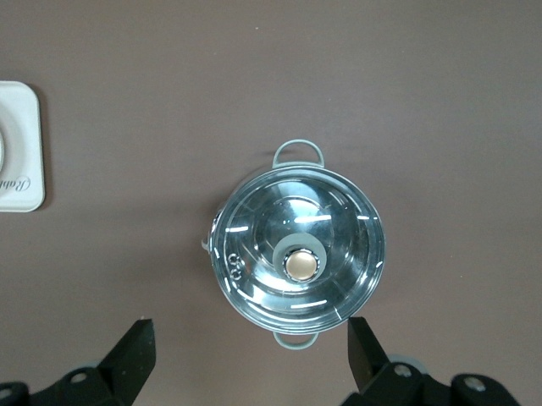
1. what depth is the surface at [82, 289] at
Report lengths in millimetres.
600 millimetres
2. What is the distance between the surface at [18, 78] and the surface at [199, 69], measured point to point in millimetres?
309 millimetres
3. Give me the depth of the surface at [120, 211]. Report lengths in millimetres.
582 millimetres
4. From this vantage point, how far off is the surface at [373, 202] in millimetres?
580 millimetres
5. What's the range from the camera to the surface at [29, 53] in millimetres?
548 millimetres
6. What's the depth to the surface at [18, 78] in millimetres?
552 millimetres
